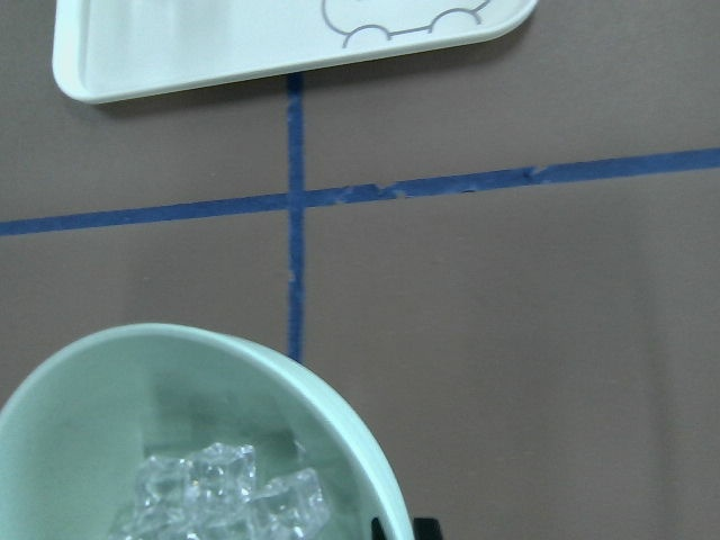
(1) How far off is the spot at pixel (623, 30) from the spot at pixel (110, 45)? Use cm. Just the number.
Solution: 31.7
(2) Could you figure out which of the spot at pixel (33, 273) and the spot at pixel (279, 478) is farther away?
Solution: spot at pixel (33, 273)
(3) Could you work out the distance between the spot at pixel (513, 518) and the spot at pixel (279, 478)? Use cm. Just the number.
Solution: 14.2
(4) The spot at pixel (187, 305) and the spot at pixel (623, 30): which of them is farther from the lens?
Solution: spot at pixel (187, 305)
